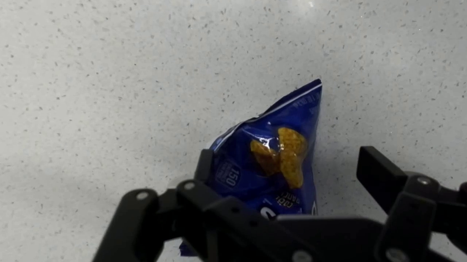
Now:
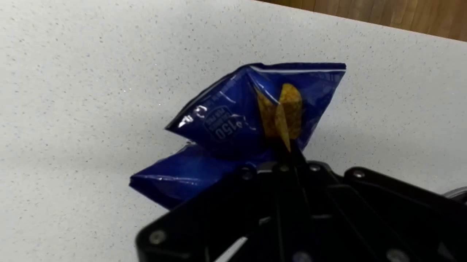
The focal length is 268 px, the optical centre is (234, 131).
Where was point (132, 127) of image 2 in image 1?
[138, 67]
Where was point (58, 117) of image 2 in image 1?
[39, 19]
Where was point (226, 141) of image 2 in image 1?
moved
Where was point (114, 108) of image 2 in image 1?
[121, 29]
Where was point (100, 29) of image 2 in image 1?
out of view
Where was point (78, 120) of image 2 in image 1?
[65, 32]
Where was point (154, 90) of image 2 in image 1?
[186, 19]
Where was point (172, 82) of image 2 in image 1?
[217, 14]
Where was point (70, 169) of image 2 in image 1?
[35, 102]
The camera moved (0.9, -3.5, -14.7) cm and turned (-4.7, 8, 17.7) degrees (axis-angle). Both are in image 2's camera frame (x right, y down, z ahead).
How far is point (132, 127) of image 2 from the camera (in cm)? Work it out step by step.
Same point in image 1: (138, 67)
Lens distortion: small
With the camera's turn undone = (138, 67) rotated by (4.7, -8, -17.7) degrees = (71, 80)
Disparity in x = 71 - 132 = -61 px
Pixels from centre = 71 - 234 = -163 px
Depth = (focal length * move right - pixels from centre * move ahead) / disparity = (268 * 0.9 - (-163) * (-14.7)) / (-61) = (241.2 - 2396.1) / (-61) = -2154.9 / (-61) = 35.3 cm
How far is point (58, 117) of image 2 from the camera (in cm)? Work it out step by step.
Same point in image 1: (39, 19)
Lens distortion: small
With the camera's turn undone = (39, 19) rotated by (4.7, -8, -17.7) degrees = (-67, 58)
Disparity in x = -67 - 58 = -125 px
Pixels from centre = -67 - 234 = -301 px
Depth = (focal length * move right - pixels from centre * move ahead) / disparity = (268 * 0.9 - (-301) * (-14.7)) / (-125) = (241.2 - 4424.7) / (-125) = -4183.5 / (-125) = 33.5 cm
